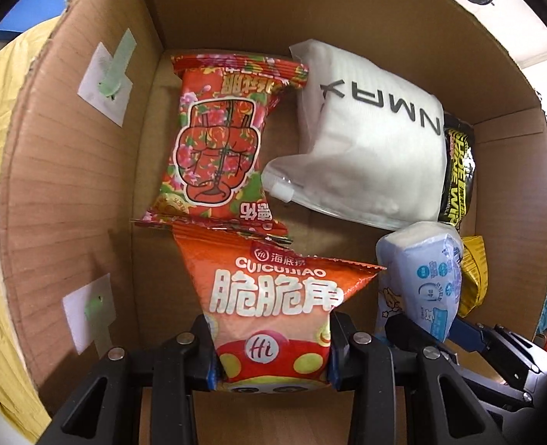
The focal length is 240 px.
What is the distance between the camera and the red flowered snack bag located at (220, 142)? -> 4.4 in
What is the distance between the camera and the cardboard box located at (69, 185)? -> 2.7 in
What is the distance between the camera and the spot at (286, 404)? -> 4.6 in
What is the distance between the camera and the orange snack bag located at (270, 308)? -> 2.9 in
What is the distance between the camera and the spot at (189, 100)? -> 4.3 in
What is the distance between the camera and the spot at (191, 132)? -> 4.4 in
